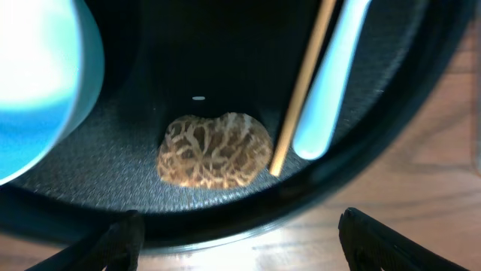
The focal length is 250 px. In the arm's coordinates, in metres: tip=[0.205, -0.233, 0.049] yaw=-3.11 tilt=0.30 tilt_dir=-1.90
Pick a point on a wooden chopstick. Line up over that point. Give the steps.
Wooden chopstick: at (294, 113)
Going straight down, the gripper lands at: (233, 187)
Error right in the picture ≈ 0.037 m
Error up in the picture ≈ 0.038 m
Picture right, in the arm's axes = (cos(yaw), sin(yaw)) = (cos(-3.11), sin(-3.11)) = (-1.000, -0.032)
Picture up, in the arm's axes = (-sin(yaw), cos(yaw)) = (0.032, -1.000)
Move = error right · picture right + error up · picture up = 0.037 · (-1.000, -0.032) + 0.038 · (0.032, -1.000) = (-0.036, -0.039) m
Target = tip + move = (0.205, -0.233) + (-0.036, -0.039) = (0.169, -0.272) m
Length of the move = √((-0.036)² + (-0.039)²) = 0.053 m
Lined up before moving (within 0.02 m)? 0.053 ≥ 0.02, so no
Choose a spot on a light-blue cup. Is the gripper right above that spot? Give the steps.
Light-blue cup: at (52, 60)
Going straight down, the gripper lands at: (233, 187)
Error right in the picture ≈ -0.093 m
Error up in the picture ≈ 0.065 m
Picture right, in the arm's axes = (cos(yaw), sin(yaw)) = (cos(-3.11), sin(-3.11)) = (-1.000, -0.032)
Picture up, in the arm's axes = (-sin(yaw), cos(yaw)) = (0.032, -1.000)
Move = error right · picture right + error up · picture up = -0.093 · (-1.000, -0.032) + 0.065 · (0.032, -1.000) = (0.095, -0.062) m
Target = tip + move = (0.205, -0.233) + (0.095, -0.062) = (0.300, -0.295) m
Length of the move = √(0.095² + (-0.062)²) = 0.113 m
Lined up (within 0.02 m)? 0.113 ≥ 0.02, so no
